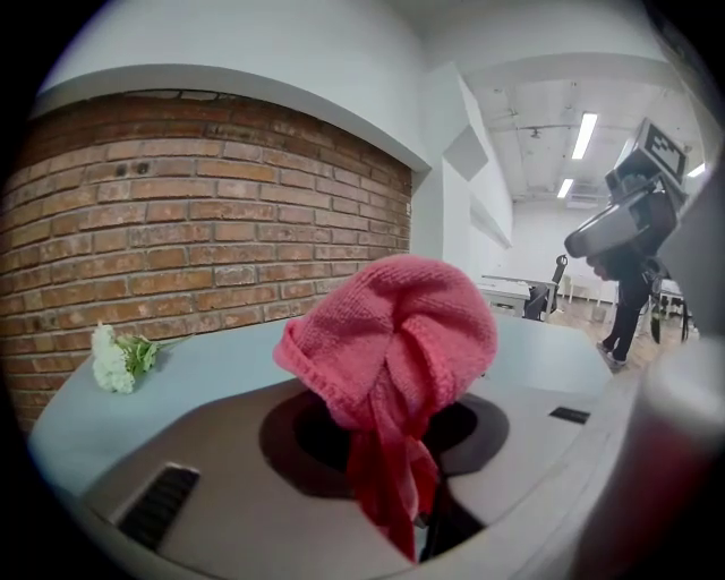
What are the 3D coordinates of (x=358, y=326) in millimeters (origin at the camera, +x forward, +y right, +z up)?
(69, -5, -17)

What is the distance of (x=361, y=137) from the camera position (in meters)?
0.514

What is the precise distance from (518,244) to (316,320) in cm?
562.0

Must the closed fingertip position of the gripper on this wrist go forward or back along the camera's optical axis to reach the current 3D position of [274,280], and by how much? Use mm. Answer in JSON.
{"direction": "forward", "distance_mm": 344}

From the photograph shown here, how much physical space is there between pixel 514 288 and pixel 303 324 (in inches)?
56.02

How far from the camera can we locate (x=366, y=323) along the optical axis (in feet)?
0.226

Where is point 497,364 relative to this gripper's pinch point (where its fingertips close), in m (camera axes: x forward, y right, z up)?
(0.151, 0.231, -0.094)

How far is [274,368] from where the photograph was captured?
26.3 centimetres

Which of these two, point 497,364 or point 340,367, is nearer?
point 340,367

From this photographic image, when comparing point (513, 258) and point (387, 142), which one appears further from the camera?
point (513, 258)

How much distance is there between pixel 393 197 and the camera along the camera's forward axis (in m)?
0.738

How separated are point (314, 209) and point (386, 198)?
13.98 inches

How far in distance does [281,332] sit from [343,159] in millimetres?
614

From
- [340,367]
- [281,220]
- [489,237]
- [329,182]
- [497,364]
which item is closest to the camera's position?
[340,367]

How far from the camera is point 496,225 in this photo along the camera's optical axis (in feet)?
6.470

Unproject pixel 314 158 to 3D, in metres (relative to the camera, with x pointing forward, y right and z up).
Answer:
(0.467, -0.185, 0.420)

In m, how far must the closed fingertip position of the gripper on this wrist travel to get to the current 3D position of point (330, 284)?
0.501

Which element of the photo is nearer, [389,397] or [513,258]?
[389,397]

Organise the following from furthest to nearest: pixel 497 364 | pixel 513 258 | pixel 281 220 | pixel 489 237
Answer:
pixel 513 258
pixel 489 237
pixel 281 220
pixel 497 364

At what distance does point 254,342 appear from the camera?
1.098 ft

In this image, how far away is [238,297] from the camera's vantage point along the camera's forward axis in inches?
15.33

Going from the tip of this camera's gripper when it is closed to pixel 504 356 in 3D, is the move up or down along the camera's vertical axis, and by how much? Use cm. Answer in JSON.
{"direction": "down", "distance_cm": 9.4}

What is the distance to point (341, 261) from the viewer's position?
1.985ft

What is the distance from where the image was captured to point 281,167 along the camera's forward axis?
0.408 metres

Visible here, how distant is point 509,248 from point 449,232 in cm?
478.0

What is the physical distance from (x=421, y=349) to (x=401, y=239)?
802 mm

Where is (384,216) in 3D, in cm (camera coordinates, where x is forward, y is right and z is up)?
(71.7, 6.1, 30.4)
